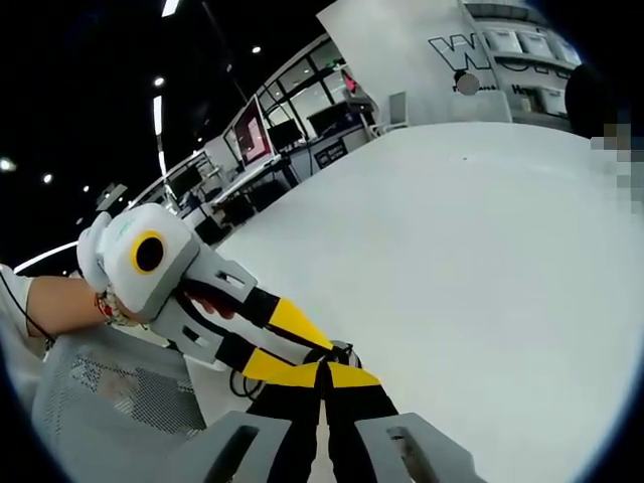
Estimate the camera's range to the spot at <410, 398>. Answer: ~0.109 meters
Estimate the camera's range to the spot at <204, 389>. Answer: ~0.174 meters
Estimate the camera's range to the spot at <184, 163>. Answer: ~3.686 meters
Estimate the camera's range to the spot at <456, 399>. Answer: ~0.093 meters
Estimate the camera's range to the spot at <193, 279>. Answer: ~0.144 meters
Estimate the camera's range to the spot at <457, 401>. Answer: ~0.091 meters
